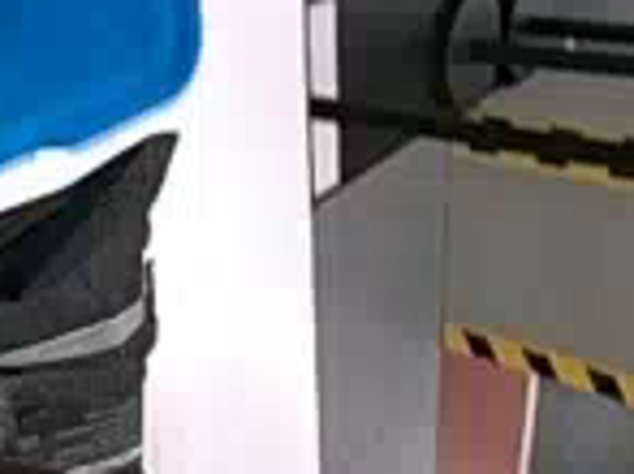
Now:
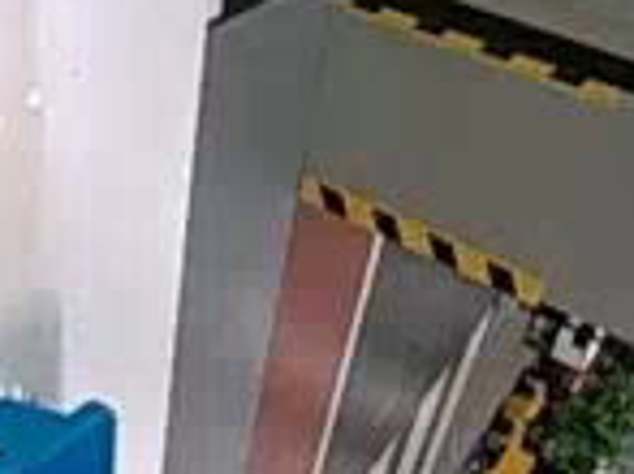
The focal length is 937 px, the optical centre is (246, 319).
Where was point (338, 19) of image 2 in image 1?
[458, 168]
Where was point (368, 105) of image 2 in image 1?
[501, 245]
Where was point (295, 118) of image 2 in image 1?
[428, 268]
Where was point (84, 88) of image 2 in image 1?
[190, 299]
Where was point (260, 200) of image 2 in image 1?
[404, 354]
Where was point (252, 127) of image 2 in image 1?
[385, 283]
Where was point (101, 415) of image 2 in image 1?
out of view
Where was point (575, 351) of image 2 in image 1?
out of view
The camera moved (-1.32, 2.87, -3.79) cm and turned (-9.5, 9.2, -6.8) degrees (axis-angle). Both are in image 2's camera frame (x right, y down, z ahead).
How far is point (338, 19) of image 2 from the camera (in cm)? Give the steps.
Same point in image 1: (458, 168)
Lens distortion: small
Corrected for the turn = (458, 168) rotated by (9.5, -9.2, 6.8) degrees = (335, 27)
Shift in y = 27 - 19 = 8 px, too small to triangulate
Depth by eye: about 257.3 cm
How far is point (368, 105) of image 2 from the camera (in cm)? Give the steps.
Same point in image 1: (501, 245)
Lens distortion: small
Corrected for the turn = (501, 245) rotated by (9.5, -9.2, 6.8) degrees = (365, 112)
Shift in y = 112 - 105 = 7 px, too small to triangulate
Depth by eye: about 264.4 cm
